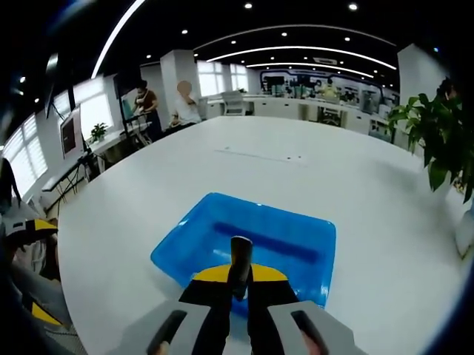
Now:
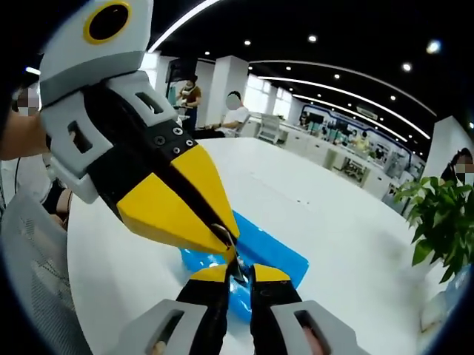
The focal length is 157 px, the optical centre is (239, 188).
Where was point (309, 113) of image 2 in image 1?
[267, 78]
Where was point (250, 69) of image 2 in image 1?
[196, 55]
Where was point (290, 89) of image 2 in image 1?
[242, 62]
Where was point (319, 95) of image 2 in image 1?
[272, 58]
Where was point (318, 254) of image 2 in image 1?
[335, 209]
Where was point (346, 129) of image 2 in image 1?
[310, 82]
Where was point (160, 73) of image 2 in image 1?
[109, 93]
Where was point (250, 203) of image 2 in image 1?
[236, 179]
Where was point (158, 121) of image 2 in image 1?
moved
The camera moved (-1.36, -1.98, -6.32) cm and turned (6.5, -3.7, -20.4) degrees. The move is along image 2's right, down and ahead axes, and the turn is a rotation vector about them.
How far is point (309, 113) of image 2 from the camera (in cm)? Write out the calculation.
Match in image 1: (267, 78)
Lens distortion: too large to triangulate
Depth by eye ~ 470.2 cm
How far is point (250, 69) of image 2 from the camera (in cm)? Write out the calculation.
Match in image 1: (196, 55)
Lens distortion: too large to triangulate
Depth by eye ~ 395.7 cm
